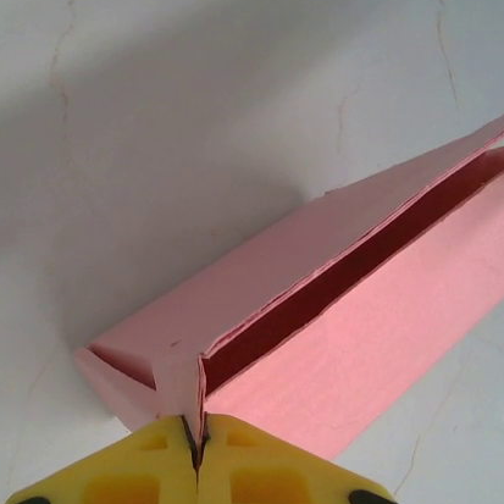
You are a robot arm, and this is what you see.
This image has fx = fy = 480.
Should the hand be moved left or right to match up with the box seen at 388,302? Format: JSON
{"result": "right"}
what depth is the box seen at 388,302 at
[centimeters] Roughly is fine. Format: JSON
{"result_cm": 13}
